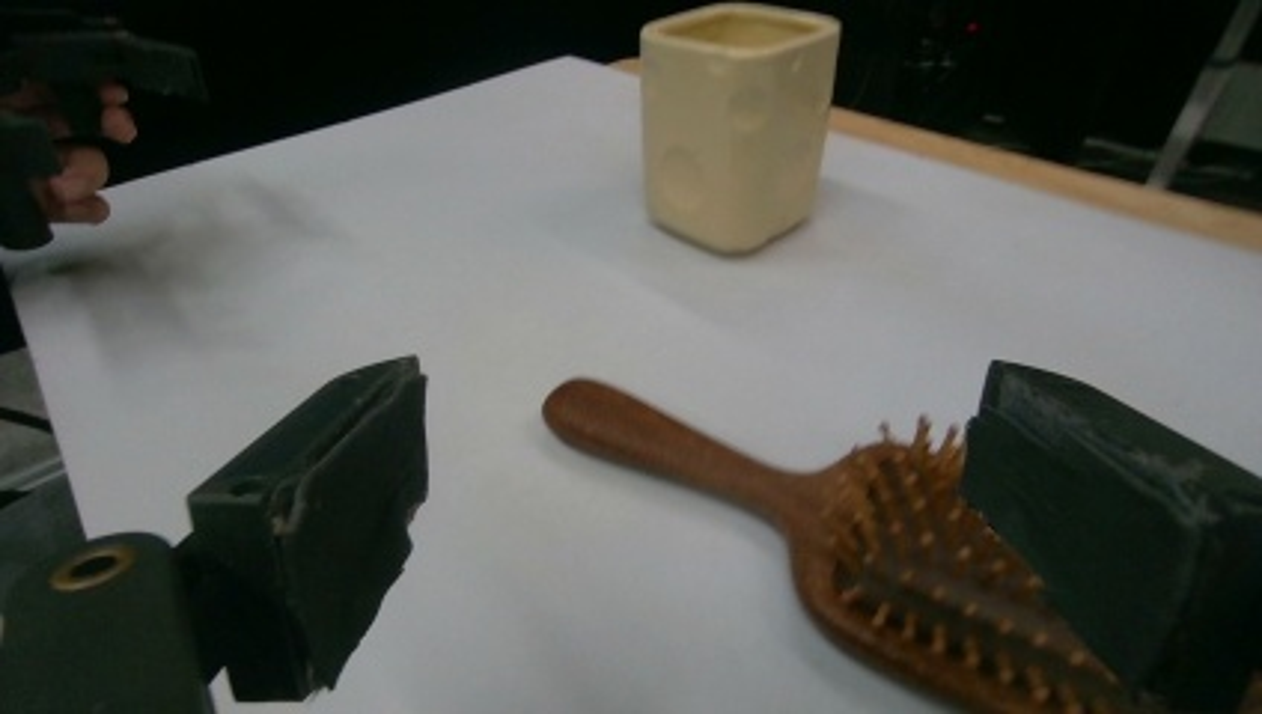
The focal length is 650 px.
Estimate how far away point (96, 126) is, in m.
0.34
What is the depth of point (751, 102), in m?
0.30
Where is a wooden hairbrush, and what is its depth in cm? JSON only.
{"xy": [918, 590], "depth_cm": 17.7}
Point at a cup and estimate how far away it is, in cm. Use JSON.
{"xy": [739, 58], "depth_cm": 28.9}
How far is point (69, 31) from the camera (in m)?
0.33
